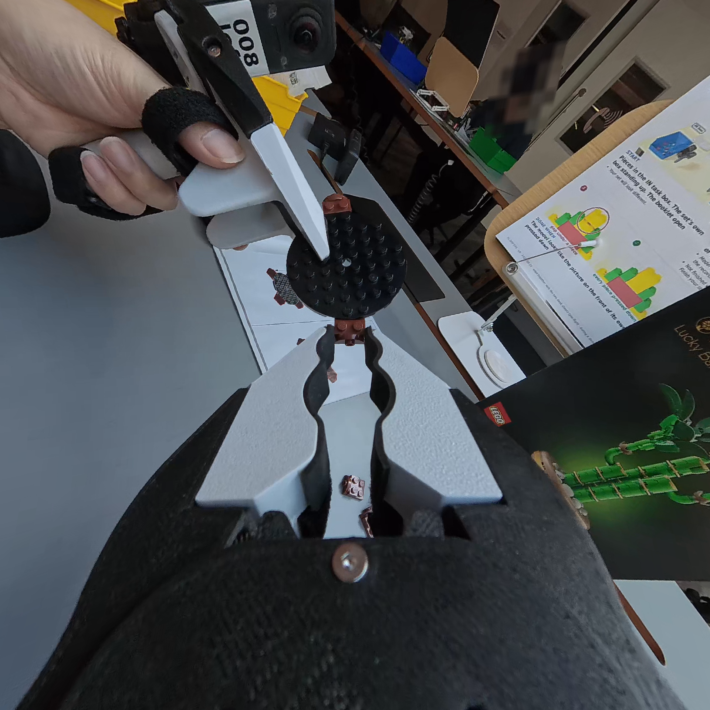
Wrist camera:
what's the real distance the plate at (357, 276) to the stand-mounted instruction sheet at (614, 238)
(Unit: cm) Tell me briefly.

Around 35.5 centimetres.

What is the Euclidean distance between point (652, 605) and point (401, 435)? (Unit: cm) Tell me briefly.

About 58.8 centimetres.

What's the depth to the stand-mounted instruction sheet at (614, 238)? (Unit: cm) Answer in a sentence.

That's 33.6 centimetres.

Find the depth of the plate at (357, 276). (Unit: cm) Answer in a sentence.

That's 15.6 centimetres.

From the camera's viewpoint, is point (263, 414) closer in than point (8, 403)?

yes

